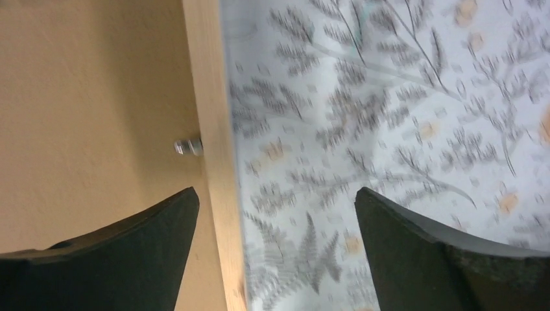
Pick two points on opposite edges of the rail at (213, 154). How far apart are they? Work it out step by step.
Physical size ≈ 1.7 cm
Edge pixels: (203, 156), (234, 153)
Apparent size = √((234 − 203)² + (156 − 153)²) = 31 px
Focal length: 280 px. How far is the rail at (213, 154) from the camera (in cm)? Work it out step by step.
Distance from the camera = focal length × physical size / apparent size = 280 × 1.7 / 31 = 15.4 cm
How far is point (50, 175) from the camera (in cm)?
16.6
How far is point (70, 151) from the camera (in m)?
0.161
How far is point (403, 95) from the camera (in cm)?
16.4
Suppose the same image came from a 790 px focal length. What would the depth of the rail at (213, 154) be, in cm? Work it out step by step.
Distance from the camera = focal length × physical size / apparent size = 790 × 1.7 / 31 = 43.3 cm
